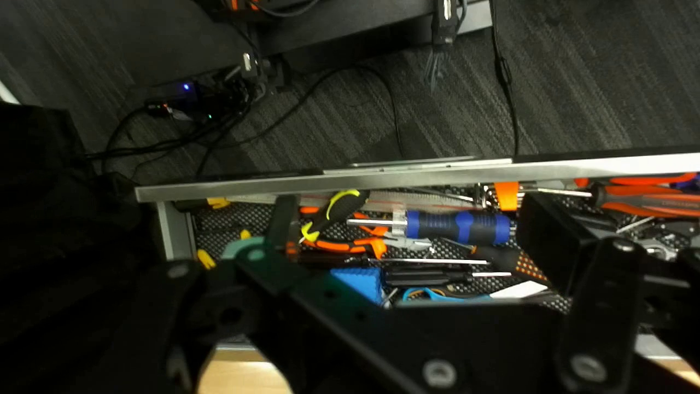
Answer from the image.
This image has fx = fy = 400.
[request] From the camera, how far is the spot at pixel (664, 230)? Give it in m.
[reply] about 0.46 m
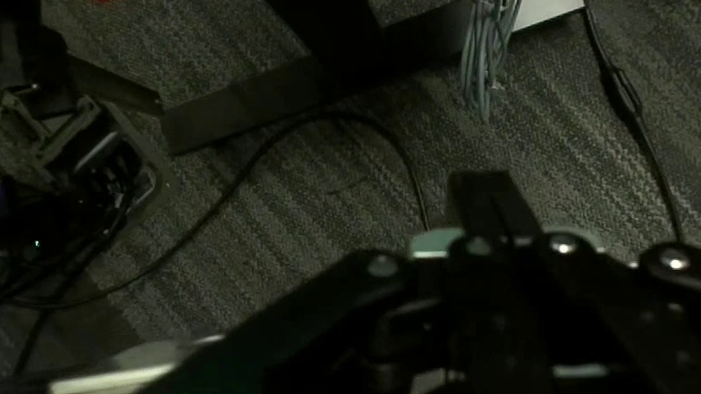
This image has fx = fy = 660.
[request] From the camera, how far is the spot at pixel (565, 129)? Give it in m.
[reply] about 1.02 m
